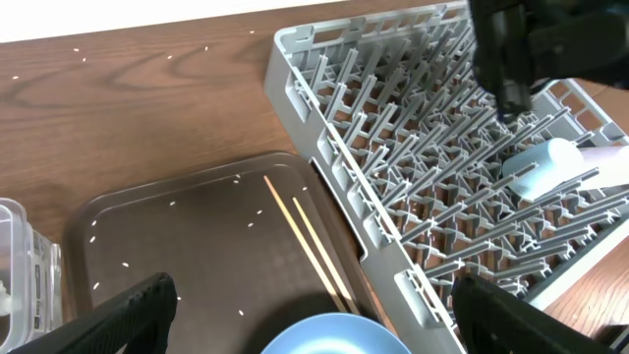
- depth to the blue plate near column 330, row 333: 13.4 in.
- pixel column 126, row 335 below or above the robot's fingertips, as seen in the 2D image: Below.
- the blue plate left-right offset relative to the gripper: Right 0.6 in.
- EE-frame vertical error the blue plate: Down 9.0 in.
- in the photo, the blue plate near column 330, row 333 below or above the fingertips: Below.
